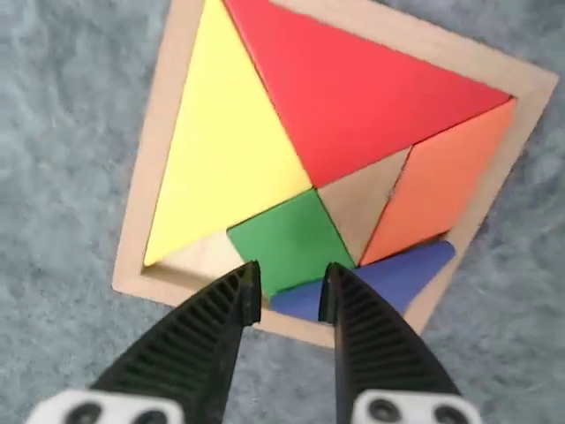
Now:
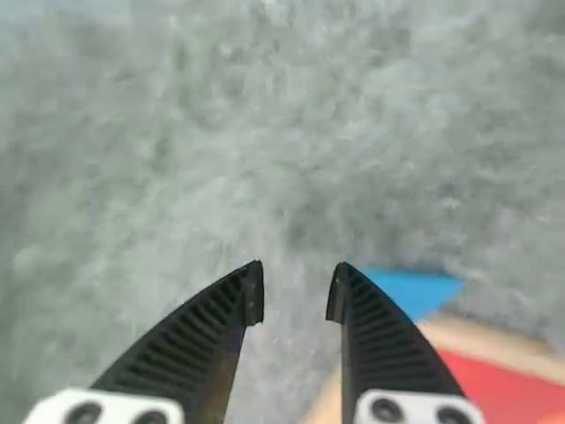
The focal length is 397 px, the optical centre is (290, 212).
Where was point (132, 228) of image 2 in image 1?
out of view
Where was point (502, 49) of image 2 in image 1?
out of view
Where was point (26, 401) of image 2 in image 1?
out of view
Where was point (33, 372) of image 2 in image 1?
out of view
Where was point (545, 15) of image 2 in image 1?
out of view
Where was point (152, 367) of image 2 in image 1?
on the gripper
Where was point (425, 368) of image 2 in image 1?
on the gripper
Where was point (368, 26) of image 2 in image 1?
out of view
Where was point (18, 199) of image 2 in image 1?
out of view
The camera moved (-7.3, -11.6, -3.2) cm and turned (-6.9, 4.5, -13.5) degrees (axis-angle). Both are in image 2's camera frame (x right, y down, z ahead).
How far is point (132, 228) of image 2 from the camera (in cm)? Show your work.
In image 1: out of view, so can't triangulate
Depth by eye ≈ 13.3 cm
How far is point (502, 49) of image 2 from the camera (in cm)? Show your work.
In image 1: out of view, so can't triangulate
Depth by eye ≈ 10.6 cm
